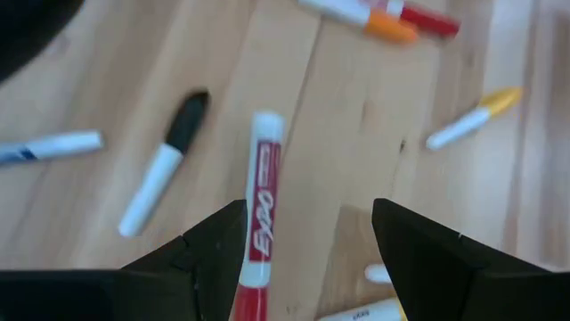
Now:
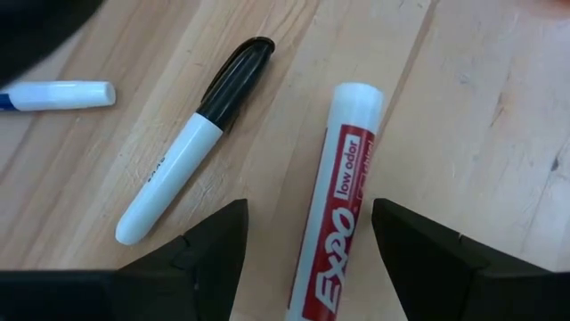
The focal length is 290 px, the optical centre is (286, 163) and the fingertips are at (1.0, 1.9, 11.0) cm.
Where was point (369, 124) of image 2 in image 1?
[275, 138]
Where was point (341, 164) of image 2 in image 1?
[260, 165]
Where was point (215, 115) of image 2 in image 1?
[177, 144]
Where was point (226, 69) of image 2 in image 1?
[180, 112]
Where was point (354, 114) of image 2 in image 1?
[265, 134]
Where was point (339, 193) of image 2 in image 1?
[261, 182]
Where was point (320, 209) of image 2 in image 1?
[251, 193]
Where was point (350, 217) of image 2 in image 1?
[270, 196]
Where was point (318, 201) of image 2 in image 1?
[249, 189]
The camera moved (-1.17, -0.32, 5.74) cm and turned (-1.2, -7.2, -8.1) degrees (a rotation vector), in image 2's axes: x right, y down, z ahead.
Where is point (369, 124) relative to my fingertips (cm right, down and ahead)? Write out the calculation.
In image 1: (275, 138)
Lens distortion: small
Without the rotation = (275, 138) rotated by (1.2, 7.2, 8.1) degrees = (316, 133)
Disparity in x = 316 - 369 = -53 px
Pixels from centre = 316 - 286 = 30 px
Depth = (focal length * move right - pixels from centre * move ahead) / disparity = (290 * (-1.17) - 30 * 5.74) / (-53) = (-339.3 - 172.2) / (-53) = -511.5 / (-53) = 9.7 cm
Right of the camera = (x - centre x) * depth / focal length = (369 - 286) * 9.7 / 290 = 2.8 cm
Down from the camera = (y - centre y) * depth / focal length = (124 - 163) * 9.7 / 290 = -1.3 cm
From the fingertips = (right, down, depth) - fingertips = (2.8, -1.3, 9.7) - (1.0, 1.9, 11.0) = (1.8, -3.2, -1.3) cm
Between the fingers? no
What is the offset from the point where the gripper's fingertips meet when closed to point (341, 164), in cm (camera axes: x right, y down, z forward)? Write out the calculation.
In image 1: (260, 165)
Lens distortion: small
Without the rotation = (260, 165) rotated by (1.2, 7.2, 8.1) degrees = (297, 158)
Disparity in x = 297 - 341 = -44 px
Pixels from centre = 297 - 286 = 11 px
Depth = (focal length * move right - pixels from centre * move ahead) / disparity = (290 * (-1.17) - 11 * 5.74) / (-44) = (-339.3 - 63.14) / (-44) = -402.44 / (-44) = 9.1 cm
Right of the camera = (x - centre x) * depth / focal length = (341 - 286) * 9.1 / 290 = 1.7 cm
Down from the camera = (y - centre y) * depth / focal length = (164 - 163) * 9.1 / 290 = 0.0 cm
From the fingertips = (right, down, depth) - fingertips = (1.7, 0.0, 9.1) - (1.0, 1.9, 11.0) = (0.7, -1.9, -1.9) cm
Between the fingers? no
